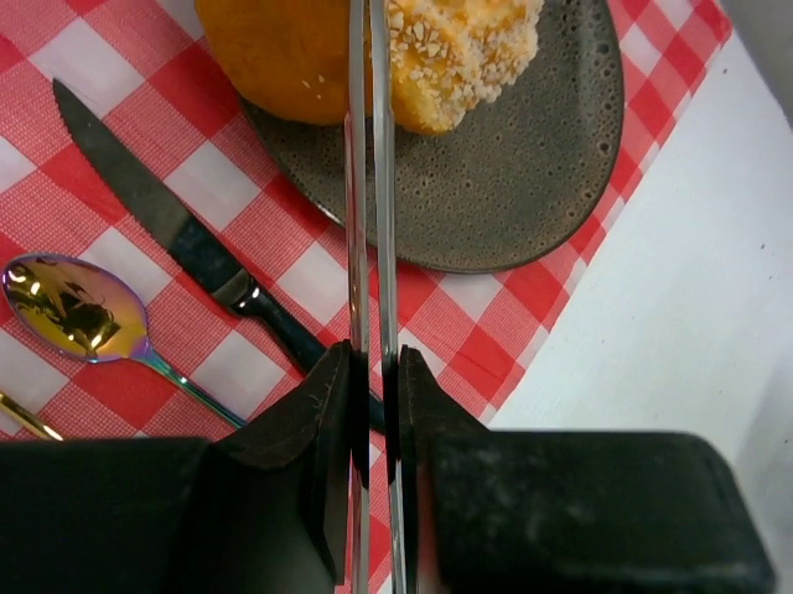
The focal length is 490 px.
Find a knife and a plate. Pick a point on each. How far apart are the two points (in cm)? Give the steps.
Knife: at (161, 223), depth ≈ 20.6 cm
Plate: at (521, 161), depth ≈ 28.6 cm
Gap in the image plane ≈ 18.0 cm
Depth gap = 28.6 - 20.6 = 8.0 cm
Total distance = sqrt(gap in the image plane^2 + depth gap^2) = sqrt(18.0^2 + 8.0^2) = 19.7 cm
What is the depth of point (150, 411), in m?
0.202
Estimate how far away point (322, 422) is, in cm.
8.8
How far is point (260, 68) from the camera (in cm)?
18.4
